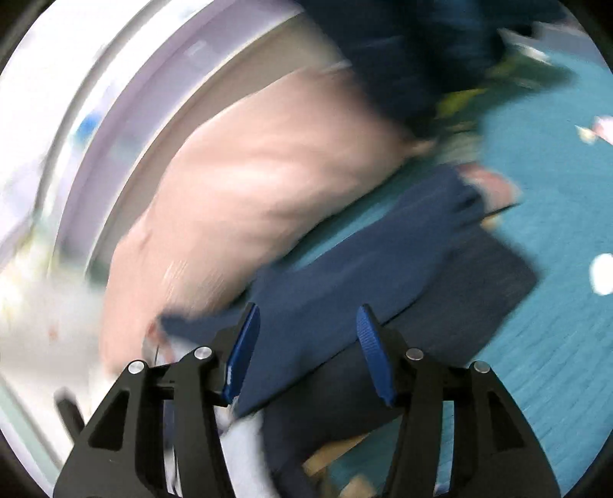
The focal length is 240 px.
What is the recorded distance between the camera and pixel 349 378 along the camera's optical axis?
0.152 metres

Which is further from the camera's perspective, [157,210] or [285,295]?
[157,210]

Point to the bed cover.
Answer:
(555, 199)

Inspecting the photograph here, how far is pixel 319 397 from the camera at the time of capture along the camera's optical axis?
0.155 m

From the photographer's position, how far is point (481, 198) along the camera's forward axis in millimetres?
179

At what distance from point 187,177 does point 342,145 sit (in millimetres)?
229

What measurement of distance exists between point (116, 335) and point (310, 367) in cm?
55.5

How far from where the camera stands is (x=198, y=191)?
11.78 inches

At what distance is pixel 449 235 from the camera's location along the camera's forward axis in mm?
180

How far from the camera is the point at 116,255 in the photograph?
0.564 m

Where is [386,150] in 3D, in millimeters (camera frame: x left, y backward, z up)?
(-100, -264, 124)

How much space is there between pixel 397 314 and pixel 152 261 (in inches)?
15.78

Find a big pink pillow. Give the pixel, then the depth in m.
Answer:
(249, 172), 0.277 m

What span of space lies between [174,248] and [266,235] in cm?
15.0

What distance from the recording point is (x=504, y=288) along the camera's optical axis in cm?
13.1

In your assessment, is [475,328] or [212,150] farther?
[212,150]

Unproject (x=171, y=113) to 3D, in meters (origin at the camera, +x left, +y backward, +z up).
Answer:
(0.495, -0.654, 0.501)

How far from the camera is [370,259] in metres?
0.214

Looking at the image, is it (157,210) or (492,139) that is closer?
(492,139)
